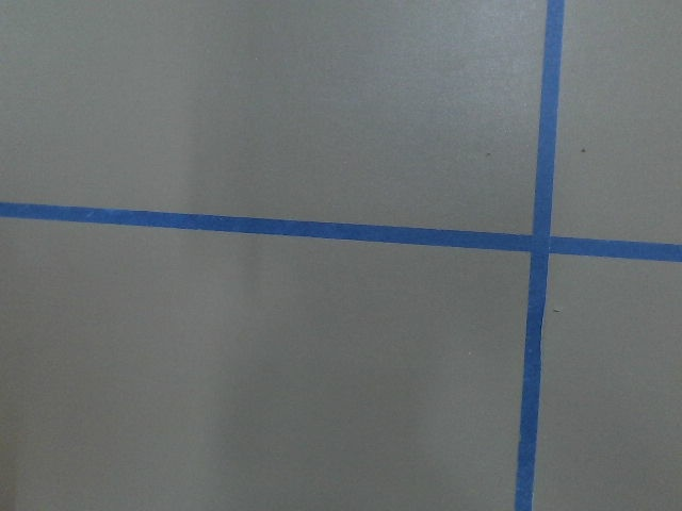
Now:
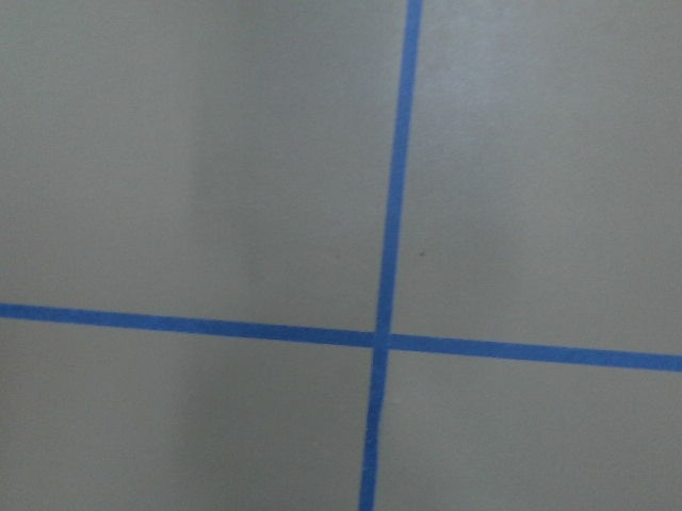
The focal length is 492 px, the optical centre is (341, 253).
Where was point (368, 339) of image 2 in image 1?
[525, 242]
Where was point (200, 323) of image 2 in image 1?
[340, 230]
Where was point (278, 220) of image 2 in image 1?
[422, 118]
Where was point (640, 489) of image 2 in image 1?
out of view
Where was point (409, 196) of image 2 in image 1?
[568, 87]
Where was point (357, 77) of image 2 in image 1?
out of view
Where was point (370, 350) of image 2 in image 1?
[528, 255]
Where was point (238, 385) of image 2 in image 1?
[383, 295]
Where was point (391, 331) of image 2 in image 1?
[551, 234]
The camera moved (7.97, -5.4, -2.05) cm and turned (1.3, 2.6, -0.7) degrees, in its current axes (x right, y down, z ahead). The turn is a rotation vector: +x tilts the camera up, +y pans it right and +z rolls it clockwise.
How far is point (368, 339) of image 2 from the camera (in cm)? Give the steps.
Match in image 1: (525, 242)
Lens distortion: small
With the camera's turn undone = (525, 242) rotated by (-1.3, -2.6, 0.7) degrees = (500, 255)
Disparity in x = 500 - 368 = 132 px
Pixels from centre = 500 - 341 = 159 px
Depth = (focal length · move right - pixels from centre · move ahead) / disparity = (492 · 7.97 - 159 · (-2.05)) / 132 = (3921.24 - (-325.95)) / 132 = 4247.19 / 132 = 32.2 cm
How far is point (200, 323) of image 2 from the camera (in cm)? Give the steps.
Match in image 1: (340, 230)
Lens distortion: small
With the camera's turn undone = (340, 230) rotated by (-1.3, -2.6, 0.7) degrees = (318, 241)
Disparity in x = 318 - 200 = 118 px
Pixels from centre = 318 - 341 = -23 px
Depth = (focal length · move right - pixels from centre · move ahead) / disparity = (492 · 7.97 - (-23) · (-2.05)) / 118 = (3921.24 - 47.15) / 118 = 3874.09 / 118 = 32.8 cm
